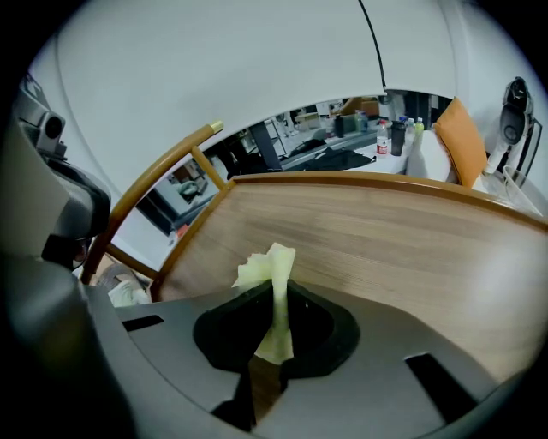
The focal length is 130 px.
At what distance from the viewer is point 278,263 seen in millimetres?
102

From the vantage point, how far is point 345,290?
0.09 metres

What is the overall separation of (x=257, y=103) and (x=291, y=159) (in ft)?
1.55

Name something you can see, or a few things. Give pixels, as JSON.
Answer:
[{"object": "curved rail", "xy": [148, 180]}]

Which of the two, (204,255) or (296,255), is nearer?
(296,255)

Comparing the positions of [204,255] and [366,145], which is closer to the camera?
[204,255]

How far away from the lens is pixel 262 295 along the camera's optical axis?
3.27 inches

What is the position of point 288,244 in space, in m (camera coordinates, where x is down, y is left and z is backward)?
(0.028, -0.010, -0.135)

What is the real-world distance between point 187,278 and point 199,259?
3.4 cm

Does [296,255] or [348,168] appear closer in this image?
[296,255]

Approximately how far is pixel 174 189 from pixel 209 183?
6.846ft

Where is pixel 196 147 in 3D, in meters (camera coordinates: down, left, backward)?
(-0.135, 0.159, -0.204)

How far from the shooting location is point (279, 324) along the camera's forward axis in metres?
0.09

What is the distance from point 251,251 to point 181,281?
0.13m

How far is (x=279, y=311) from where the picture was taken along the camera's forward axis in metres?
0.09

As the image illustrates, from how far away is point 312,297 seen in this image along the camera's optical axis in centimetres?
7.2

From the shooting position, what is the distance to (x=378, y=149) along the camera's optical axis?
59.7cm

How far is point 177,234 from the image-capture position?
794mm
